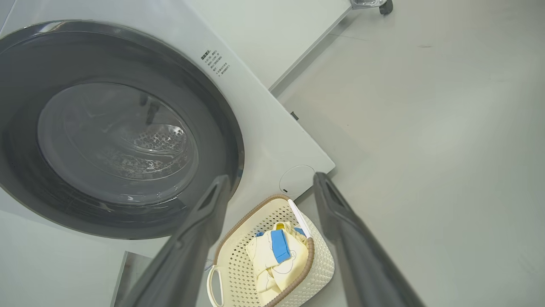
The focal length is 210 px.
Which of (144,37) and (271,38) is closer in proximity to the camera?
(144,37)

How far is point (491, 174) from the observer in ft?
1.275

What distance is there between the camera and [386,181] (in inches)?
20.41

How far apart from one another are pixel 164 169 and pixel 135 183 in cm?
8.0

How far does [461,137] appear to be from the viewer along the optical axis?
459 millimetres

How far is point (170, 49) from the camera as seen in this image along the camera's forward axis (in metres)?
0.318

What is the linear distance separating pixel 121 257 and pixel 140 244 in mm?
874

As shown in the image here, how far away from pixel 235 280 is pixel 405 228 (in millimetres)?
434

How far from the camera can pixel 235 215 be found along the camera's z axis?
60.7 centimetres

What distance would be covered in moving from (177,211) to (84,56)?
1.154 feet

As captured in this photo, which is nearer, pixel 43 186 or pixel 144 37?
pixel 144 37

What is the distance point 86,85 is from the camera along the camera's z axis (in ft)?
1.129

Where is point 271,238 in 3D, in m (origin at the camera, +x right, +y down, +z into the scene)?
(0.001, 0.194, 0.485)

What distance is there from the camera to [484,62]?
51.5 centimetres

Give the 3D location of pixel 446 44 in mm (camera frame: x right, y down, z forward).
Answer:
(536, -331, 626)

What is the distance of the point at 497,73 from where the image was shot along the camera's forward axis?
0.478m

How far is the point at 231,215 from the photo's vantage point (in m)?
0.599

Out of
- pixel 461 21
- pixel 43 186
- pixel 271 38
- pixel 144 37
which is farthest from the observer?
pixel 271 38

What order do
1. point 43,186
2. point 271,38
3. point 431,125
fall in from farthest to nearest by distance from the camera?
point 271,38
point 431,125
point 43,186

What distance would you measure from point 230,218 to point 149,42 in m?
0.463

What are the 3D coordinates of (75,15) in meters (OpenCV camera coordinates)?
(-0.277, -0.196, 0.286)

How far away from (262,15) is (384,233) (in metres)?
0.956

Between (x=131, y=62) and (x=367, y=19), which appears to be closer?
(x=131, y=62)
